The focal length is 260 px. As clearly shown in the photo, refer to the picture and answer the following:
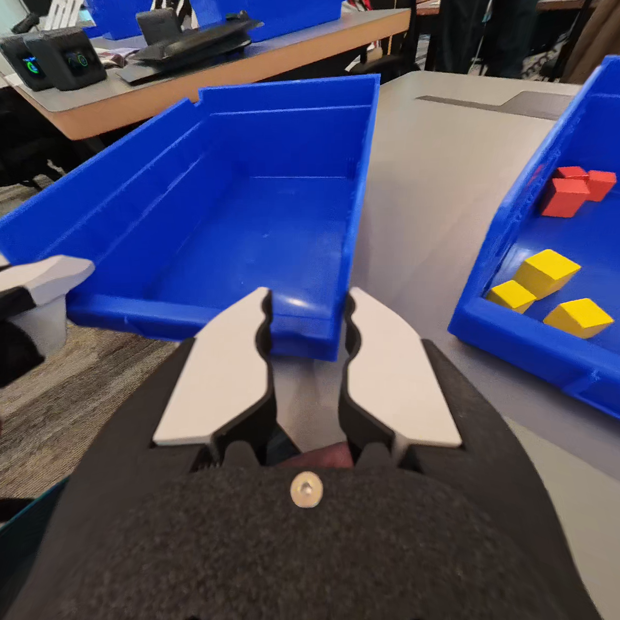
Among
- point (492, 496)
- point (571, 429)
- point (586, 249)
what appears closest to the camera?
point (492, 496)

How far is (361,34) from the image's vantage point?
0.528 metres

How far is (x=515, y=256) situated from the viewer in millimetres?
233

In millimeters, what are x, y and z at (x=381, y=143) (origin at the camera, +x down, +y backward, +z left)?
(-261, -407, -113)

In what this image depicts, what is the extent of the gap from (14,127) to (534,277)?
2.031 meters

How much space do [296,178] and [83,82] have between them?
0.377 m

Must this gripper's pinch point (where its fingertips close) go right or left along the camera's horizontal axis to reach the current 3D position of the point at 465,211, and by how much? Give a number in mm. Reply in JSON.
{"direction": "right", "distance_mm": 169}

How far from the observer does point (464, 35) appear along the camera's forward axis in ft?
3.536

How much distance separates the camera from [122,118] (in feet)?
1.173

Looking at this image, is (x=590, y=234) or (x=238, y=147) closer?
(x=590, y=234)

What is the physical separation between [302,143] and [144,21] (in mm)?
497

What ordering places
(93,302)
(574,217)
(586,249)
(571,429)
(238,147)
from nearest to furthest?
(571,429), (93,302), (586,249), (574,217), (238,147)

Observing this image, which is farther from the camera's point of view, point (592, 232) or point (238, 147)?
point (238, 147)

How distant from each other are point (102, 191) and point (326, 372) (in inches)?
9.05

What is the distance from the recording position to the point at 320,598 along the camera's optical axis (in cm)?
3.8

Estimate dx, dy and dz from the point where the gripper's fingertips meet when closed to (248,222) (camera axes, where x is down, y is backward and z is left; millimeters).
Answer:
(-92, -161, 71)

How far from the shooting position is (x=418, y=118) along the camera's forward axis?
452 millimetres

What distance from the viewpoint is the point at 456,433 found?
63mm

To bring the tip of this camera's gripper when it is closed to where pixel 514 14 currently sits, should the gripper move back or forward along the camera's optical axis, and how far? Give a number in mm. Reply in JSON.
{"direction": "forward", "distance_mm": 1439}

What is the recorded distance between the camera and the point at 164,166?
264 mm

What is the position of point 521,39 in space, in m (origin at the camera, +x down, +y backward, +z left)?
(-1.743, -1.675, -1.365)

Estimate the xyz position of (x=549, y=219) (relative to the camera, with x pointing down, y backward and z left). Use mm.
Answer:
(-90, -259, -238)

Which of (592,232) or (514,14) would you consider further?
(514,14)

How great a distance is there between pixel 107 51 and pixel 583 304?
98.7 centimetres

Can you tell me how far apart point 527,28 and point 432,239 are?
97.89 inches

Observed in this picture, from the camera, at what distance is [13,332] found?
14.6 centimetres

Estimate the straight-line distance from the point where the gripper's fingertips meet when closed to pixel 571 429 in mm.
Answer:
170
